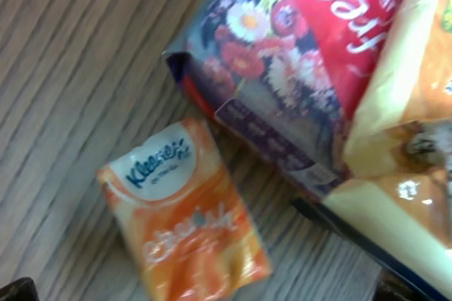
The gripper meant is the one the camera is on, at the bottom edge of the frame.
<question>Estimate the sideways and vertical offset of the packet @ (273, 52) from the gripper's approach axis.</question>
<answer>2.4 cm to the right; 5.9 cm up</answer>
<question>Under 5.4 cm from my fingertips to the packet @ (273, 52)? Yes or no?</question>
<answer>no</answer>
